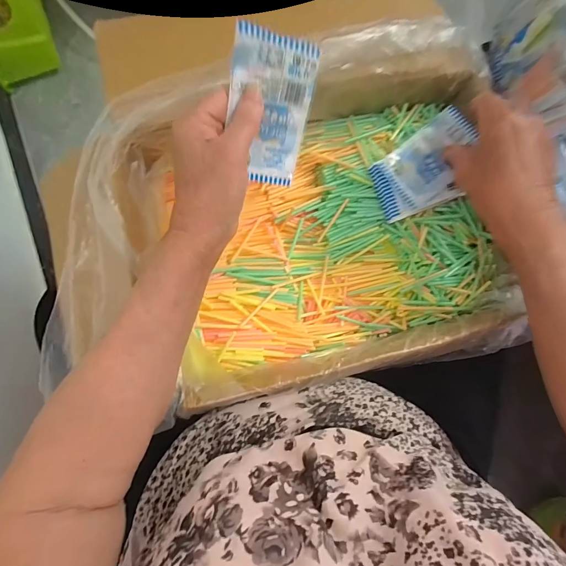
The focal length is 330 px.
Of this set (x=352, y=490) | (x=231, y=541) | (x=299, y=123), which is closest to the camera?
(x=231, y=541)

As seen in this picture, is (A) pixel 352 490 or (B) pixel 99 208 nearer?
(A) pixel 352 490

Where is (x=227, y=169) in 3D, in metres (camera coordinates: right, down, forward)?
(-0.039, -0.079, 0.233)

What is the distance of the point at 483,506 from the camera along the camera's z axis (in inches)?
8.15

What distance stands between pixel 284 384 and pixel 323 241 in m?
0.18

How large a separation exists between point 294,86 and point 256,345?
24.2 cm

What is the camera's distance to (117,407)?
216 mm

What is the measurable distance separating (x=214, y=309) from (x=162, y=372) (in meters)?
0.13

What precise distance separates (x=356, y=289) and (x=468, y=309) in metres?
0.13

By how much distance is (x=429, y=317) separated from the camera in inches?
14.74

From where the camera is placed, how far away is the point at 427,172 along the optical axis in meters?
0.37

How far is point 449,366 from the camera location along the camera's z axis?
0.40 m

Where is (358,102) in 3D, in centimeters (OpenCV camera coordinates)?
(8.3, -19.7, 36.3)

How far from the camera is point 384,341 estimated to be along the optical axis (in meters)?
0.33

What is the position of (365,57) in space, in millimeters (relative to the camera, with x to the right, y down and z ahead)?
(78, -214, 314)

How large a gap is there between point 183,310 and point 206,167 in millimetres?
103

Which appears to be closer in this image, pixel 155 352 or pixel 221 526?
pixel 221 526

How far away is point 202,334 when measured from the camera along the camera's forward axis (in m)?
0.35

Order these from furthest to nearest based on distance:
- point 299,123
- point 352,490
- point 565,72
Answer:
point 565,72
point 299,123
point 352,490

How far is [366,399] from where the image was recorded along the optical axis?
1.011ft

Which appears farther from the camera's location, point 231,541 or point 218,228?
point 218,228

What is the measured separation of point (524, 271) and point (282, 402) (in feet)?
0.78

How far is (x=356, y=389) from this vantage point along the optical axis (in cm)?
31.8
